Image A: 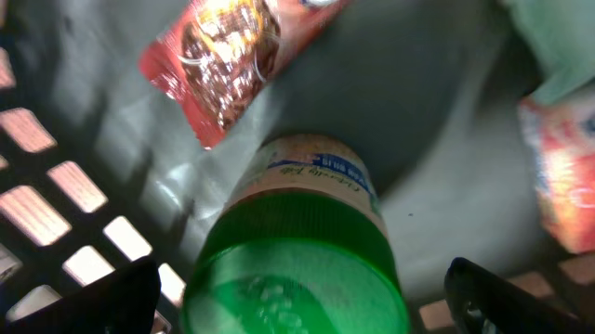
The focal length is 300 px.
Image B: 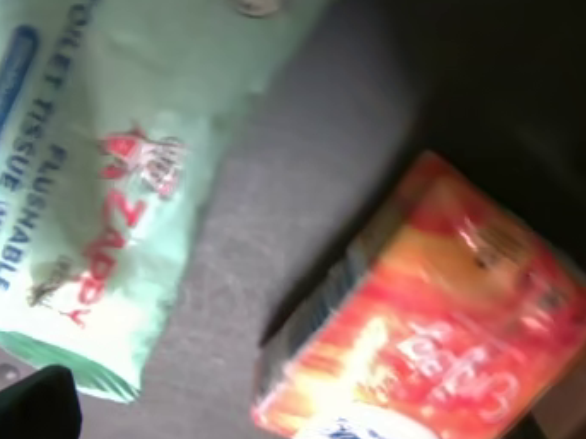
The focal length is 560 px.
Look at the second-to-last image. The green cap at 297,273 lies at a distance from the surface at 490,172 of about 12.4 centimeters.
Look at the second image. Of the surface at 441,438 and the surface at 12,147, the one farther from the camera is the surface at 441,438.
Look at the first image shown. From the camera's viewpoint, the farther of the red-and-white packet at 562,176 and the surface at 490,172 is the surface at 490,172.
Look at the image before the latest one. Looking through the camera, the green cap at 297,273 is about 7.6 centimeters away.
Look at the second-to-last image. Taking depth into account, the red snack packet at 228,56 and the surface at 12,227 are 10.7 centimeters apart.
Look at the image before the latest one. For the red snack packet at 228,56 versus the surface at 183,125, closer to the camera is the red snack packet at 228,56.
